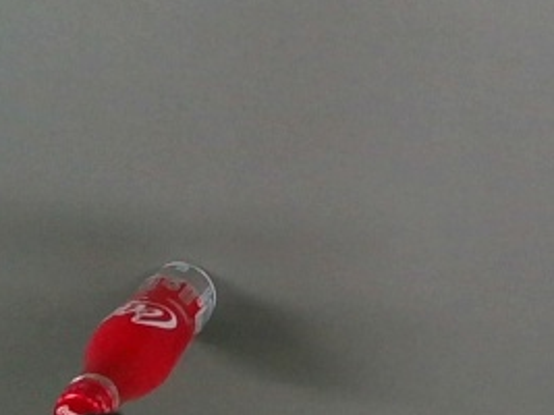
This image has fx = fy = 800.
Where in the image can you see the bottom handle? bottom handle not visible
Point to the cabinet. not in this picture
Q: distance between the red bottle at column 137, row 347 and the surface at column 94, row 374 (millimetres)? ~34 millimeters
